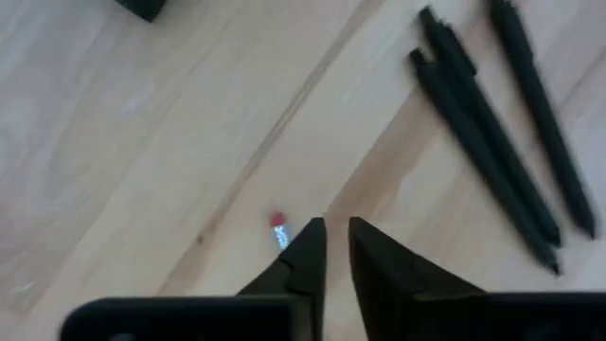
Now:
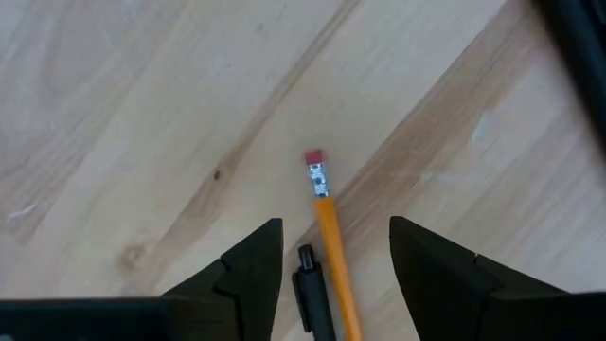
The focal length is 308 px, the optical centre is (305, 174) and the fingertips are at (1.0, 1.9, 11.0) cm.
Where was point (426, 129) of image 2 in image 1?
[364, 189]
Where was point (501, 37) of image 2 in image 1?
[409, 119]
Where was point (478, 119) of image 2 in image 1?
[401, 180]
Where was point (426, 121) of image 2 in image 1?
[363, 183]
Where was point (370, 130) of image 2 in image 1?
[320, 195]
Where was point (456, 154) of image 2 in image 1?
[388, 208]
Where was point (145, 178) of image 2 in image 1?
[138, 246]
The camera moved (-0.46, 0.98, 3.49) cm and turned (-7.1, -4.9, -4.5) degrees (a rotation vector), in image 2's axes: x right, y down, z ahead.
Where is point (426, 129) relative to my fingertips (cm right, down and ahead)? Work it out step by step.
In image 1: (364, 189)
Lens distortion: small
Without the rotation = (364, 189) rotated by (7.1, 4.9, 4.5) degrees = (392, 156)
Shift in x = 392 - 426 = -34 px
Pixels from centre = 392 - 305 = 87 px
Depth = (focal length * move right - pixels from centre * move ahead) / shift = (308 * (-0.46) - 87 * 3.49) / (-34) = (-141.68 - 303.63) / (-34) = -445.31 / (-34) = 13.1 cm
Right of the camera = (x - centre x) * depth / focal length = (426 - 305) * 13.1 / 308 = 5.1 cm
Down from the camera = (y - centre y) * depth / focal length = (129 - 174) * 13.1 / 308 = -1.9 cm
Offset = (right, down, depth) - fingertips = (5.1, -1.9, 13.1) - (1.0, 1.9, 11.0) = (4.1, -3.8, 2.1) cm
Between the fingers? no
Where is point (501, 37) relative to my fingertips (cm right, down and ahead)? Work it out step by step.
In image 1: (409, 119)
Lens distortion: small
Without the rotation = (409, 119) rotated by (7.1, 4.9, 4.5) degrees = (449, 86)
Shift in x = 449 - 501 = -52 px
Pixels from centre = 449 - 305 = 144 px
Depth = (focal length * move right - pixels from centre * move ahead) / shift = (308 * (-0.46) - 144 * 3.49) / (-52) = (-141.68 - 502.56) / (-52) = -644.24 / (-52) = 12.4 cm
Right of the camera = (x - centre x) * depth / focal length = (501 - 305) * 12.4 / 308 = 7.9 cm
Down from the camera = (y - centre y) * depth / focal length = (37 - 174) * 12.4 / 308 = -5.5 cm
Offset = (right, down, depth) - fingertips = (7.9, -5.5, 12.4) - (1.0, 1.9, 11.0) = (6.9, -7.4, 1.4) cm
Between the fingers? no
